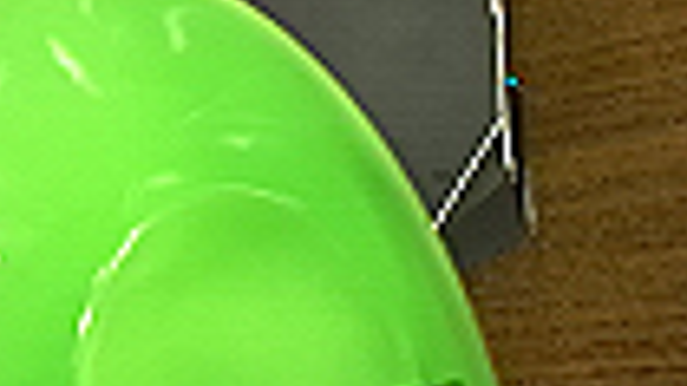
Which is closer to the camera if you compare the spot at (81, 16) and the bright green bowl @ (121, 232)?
spot at (81, 16)
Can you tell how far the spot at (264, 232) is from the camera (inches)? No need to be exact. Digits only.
7
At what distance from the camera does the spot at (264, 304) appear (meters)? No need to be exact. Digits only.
0.18
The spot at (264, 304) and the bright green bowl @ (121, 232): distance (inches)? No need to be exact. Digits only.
2
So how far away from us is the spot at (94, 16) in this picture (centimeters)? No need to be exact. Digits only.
16
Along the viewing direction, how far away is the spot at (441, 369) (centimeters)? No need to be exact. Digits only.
13
